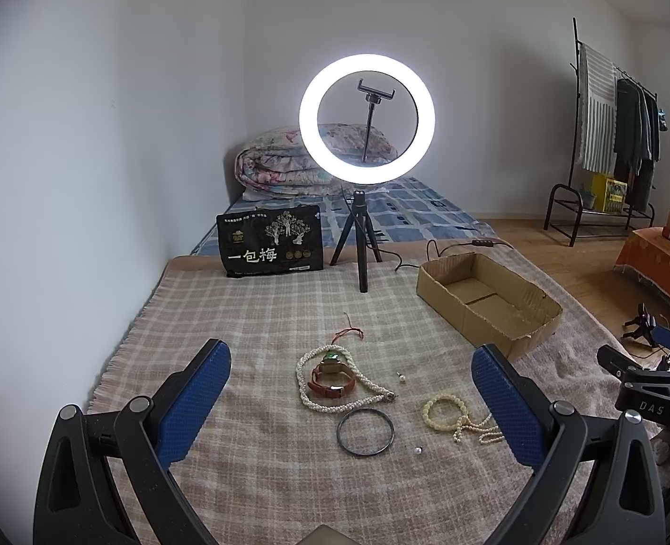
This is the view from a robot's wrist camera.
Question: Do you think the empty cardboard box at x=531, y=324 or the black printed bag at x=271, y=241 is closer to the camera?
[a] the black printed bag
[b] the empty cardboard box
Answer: b

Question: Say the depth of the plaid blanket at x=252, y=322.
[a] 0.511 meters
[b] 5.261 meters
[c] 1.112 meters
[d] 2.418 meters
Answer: a

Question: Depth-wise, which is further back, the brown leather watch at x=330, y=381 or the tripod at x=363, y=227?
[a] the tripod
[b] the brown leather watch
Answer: a

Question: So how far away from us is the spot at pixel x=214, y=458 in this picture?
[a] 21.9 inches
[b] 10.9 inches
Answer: b

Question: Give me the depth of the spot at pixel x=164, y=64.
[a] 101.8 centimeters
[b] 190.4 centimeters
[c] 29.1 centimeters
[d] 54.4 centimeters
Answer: d

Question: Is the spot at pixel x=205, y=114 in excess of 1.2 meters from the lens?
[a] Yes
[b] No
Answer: b

